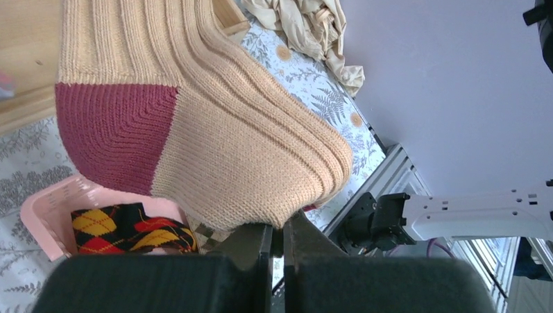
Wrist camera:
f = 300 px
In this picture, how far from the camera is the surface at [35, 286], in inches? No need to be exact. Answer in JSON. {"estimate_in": 13}
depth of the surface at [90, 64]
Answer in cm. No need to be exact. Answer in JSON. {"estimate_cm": 11}
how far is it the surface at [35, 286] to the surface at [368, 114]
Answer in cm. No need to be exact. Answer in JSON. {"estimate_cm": 74}
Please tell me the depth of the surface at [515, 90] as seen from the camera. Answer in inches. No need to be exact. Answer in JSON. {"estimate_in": 23}
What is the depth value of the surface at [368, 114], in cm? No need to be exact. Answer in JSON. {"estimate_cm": 80}
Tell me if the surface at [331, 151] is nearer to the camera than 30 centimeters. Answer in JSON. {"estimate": true}
